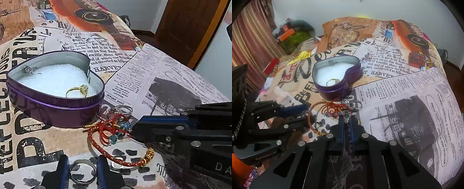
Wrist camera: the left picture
Out of pixel (68,88) and the heart tin at (55,109), closest to the camera is the heart tin at (55,109).
The camera sees pixel (79,37) at a depth of 291 millimetres.
Along the camera's viewing axis, pixel (146,71) is 265 millimetres out.
In this image, the depth of pixel (144,10) is roughly 1873 millimetres.
From the lens, pixel (150,93) is about 219 millimetres away.
The range from the camera to pixel (207,92) is 284 millimetres.
The actual distance between pixel (68,88) and the heart tin at (55,109) is close to 35 millimetres.
Judging by eye, pixel (185,185) is 110 millimetres from the camera.
